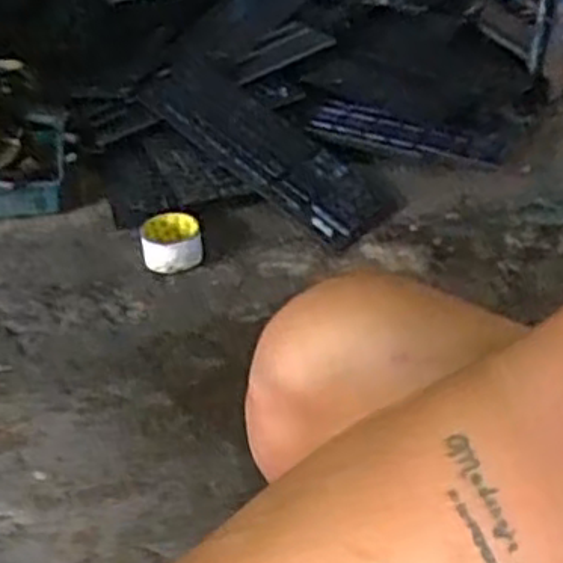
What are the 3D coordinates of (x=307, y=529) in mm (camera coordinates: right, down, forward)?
(8, 81, 291)

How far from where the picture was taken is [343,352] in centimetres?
40.0

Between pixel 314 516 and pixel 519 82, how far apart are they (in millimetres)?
1357

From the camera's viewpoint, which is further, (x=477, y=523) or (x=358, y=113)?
(x=358, y=113)

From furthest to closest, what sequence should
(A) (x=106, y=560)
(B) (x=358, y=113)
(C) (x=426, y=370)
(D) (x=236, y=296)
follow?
(B) (x=358, y=113)
(D) (x=236, y=296)
(A) (x=106, y=560)
(C) (x=426, y=370)

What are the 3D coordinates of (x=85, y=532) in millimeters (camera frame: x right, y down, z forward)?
(-194, 249, 872)

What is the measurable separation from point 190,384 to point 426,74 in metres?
0.755

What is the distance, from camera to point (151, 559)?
856 millimetres

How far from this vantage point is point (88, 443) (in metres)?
0.981

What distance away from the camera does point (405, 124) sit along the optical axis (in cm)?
147.0

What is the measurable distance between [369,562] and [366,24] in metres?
1.459

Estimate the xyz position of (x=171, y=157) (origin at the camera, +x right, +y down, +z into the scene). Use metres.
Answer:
(-0.169, -0.187, 1.380)

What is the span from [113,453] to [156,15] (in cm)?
104.0

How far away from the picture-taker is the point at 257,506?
0.308 m

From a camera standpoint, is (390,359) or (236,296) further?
(236,296)

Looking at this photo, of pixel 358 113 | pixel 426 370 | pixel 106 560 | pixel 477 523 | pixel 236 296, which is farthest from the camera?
pixel 358 113

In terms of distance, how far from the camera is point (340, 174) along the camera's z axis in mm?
1382

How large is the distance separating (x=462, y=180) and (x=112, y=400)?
646 mm

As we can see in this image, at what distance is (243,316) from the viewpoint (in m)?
1.173

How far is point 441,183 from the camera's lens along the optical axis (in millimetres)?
1379

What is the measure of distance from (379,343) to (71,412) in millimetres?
694

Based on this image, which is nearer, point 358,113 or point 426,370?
point 426,370

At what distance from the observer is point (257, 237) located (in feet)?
4.245
